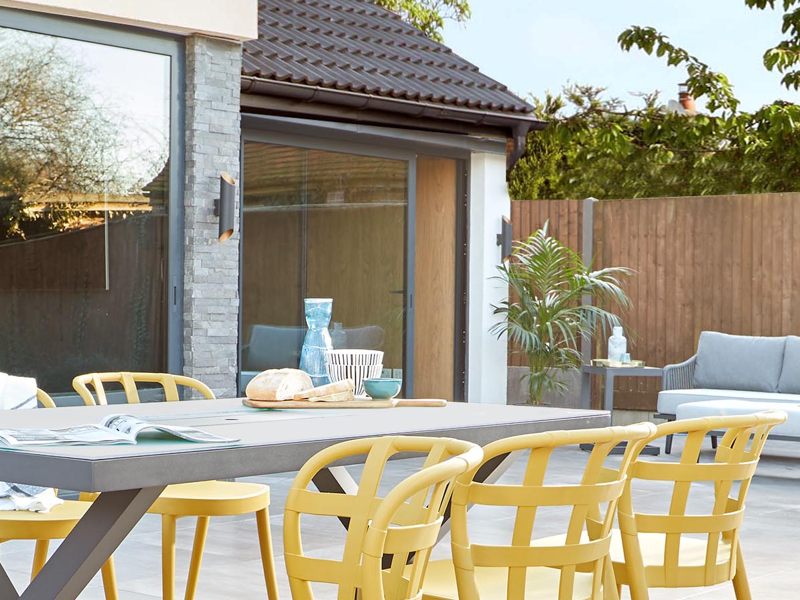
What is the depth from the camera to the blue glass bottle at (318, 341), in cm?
422.3
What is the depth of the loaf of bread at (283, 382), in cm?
399.6
